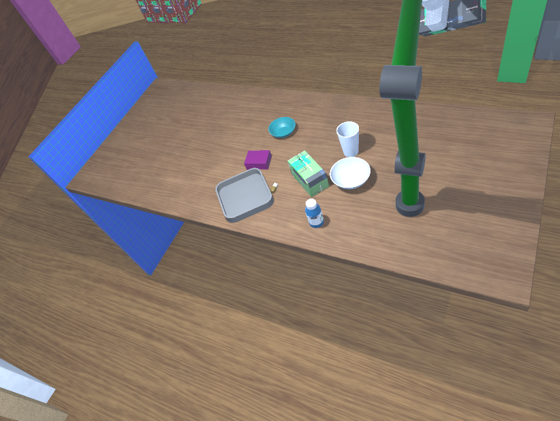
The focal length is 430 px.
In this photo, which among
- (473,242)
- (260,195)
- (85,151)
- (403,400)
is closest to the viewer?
(473,242)

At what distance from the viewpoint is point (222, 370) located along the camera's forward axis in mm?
1852

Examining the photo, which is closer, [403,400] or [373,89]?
[403,400]

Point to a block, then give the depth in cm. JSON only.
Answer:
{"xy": [258, 159], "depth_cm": 146.8}

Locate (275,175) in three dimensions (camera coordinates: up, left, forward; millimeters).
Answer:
(121, 15, 1453)

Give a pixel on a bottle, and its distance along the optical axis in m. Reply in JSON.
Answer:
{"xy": [313, 214], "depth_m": 1.231}

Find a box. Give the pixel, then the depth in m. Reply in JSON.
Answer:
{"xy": [308, 173], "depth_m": 1.326}

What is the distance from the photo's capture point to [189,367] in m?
1.894

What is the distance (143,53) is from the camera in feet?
6.238

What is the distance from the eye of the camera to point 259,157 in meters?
1.475

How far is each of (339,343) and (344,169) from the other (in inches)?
31.98

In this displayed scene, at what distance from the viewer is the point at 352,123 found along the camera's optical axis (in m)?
1.369

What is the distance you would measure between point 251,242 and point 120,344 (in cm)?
80.2

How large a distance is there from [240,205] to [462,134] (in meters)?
0.749

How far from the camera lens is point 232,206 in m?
1.413

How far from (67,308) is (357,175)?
174.8 centimetres

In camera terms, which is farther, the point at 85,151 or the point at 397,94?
the point at 85,151

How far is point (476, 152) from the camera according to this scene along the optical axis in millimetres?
1310

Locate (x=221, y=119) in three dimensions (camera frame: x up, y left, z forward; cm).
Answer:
(36.2, 23.3, 170.1)

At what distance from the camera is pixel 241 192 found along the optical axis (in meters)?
1.439
